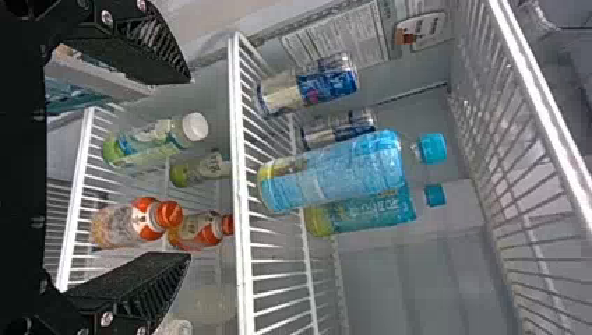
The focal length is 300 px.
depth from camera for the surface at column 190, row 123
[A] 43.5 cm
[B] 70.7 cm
A
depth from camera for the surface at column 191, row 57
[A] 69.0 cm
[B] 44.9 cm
B
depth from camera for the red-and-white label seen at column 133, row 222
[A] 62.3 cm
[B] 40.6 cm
B
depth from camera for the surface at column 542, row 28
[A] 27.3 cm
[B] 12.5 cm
A
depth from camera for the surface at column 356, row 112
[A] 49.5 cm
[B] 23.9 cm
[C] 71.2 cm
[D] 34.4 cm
A
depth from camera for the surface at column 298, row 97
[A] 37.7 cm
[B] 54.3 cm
A
